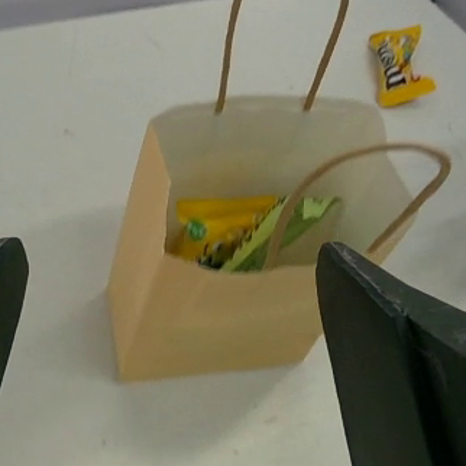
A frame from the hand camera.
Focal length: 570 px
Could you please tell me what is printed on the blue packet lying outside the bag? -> That packet is yellow, not blue; it reads "m&m's".
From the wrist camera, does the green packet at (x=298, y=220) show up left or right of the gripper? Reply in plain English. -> To reach the green packet at (x=298, y=220), the hand has to go right.
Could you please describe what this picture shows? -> An open paper bag with looped handles stands on a white surface with colourful snack packets inside, while another small packet lies nearby and dark gripper fingers show at the edges.
